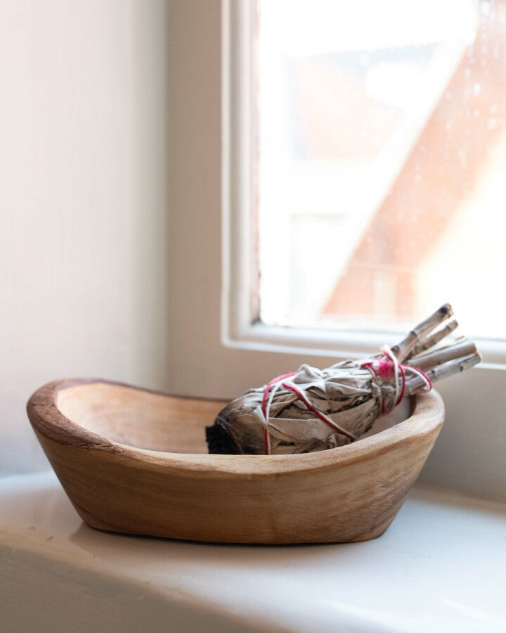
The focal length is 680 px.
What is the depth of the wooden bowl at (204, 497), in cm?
38.1
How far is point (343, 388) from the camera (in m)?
0.450
